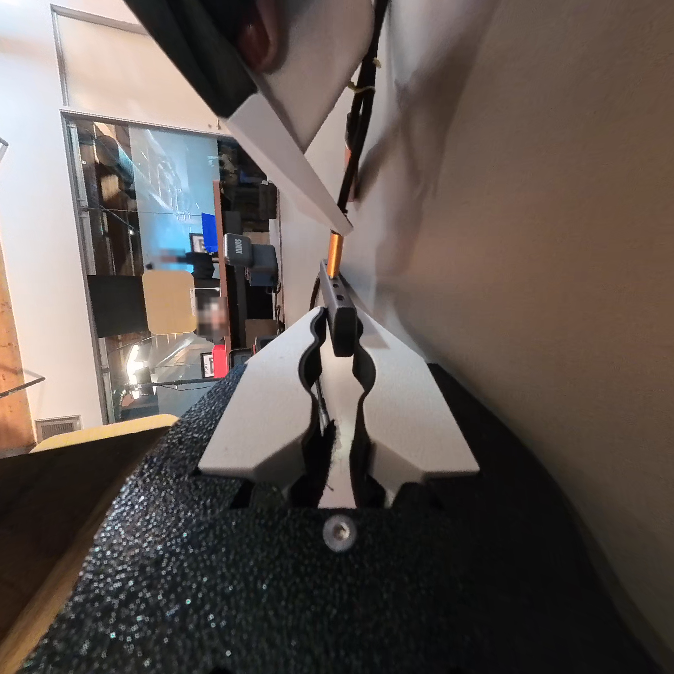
The camera's distance to the spot at (154,429) comes out to 41.0 cm.
The camera's distance to the spot at (54,0) comes out to 277.7 cm.
The camera's distance to the spot at (210,183) comes out to 348.3 cm.
The camera's distance to the spot at (356,156) comes out to 13.5 cm.
The camera's distance to the spot at (35,54) comes out to 279.6 cm.
